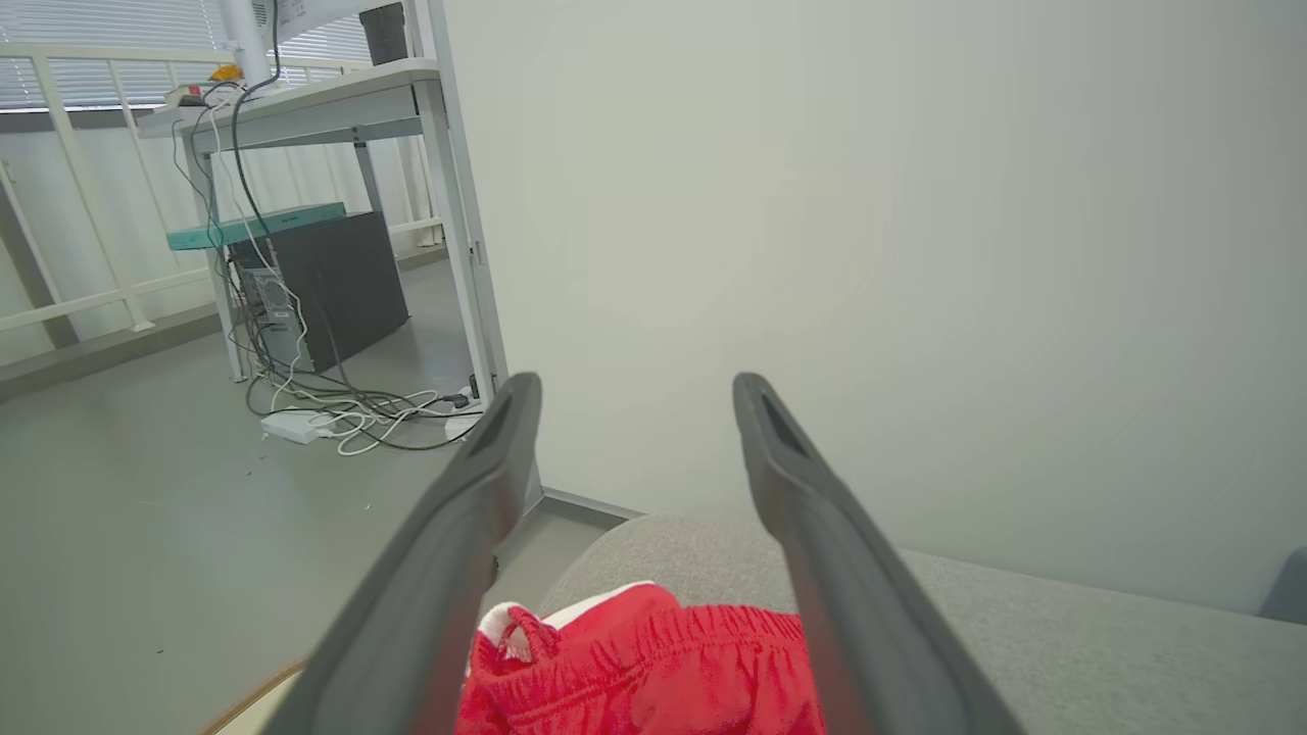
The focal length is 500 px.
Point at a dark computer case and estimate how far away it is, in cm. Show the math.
Position in the image: (329, 256)
Edge pixels: (304, 225), (339, 360)
Span in the image = sqrt((339 - 304)**2 + (360 - 225)**2) = 139 px
Actual span ~ 44.0 cm
Depth = focal length * actual span / span in the image = 500 * 44.0 / 139 = 158.3 cm
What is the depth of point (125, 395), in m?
1.608
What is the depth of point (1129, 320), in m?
0.441
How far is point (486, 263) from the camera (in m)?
0.758
